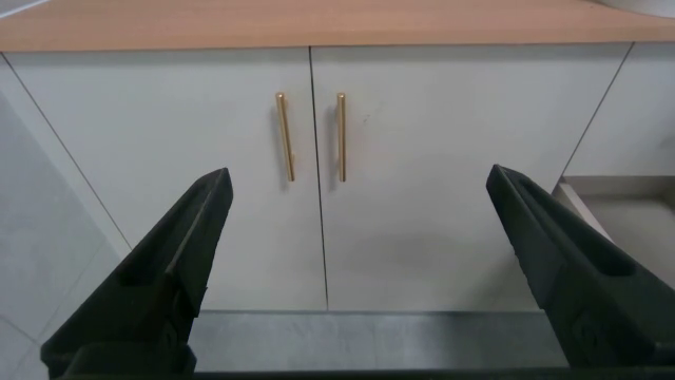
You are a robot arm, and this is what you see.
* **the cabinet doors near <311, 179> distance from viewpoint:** 55.2 centimetres
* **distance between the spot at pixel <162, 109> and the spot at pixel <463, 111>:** 40.6 centimetres
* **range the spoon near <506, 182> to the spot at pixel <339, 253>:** No spoon visible
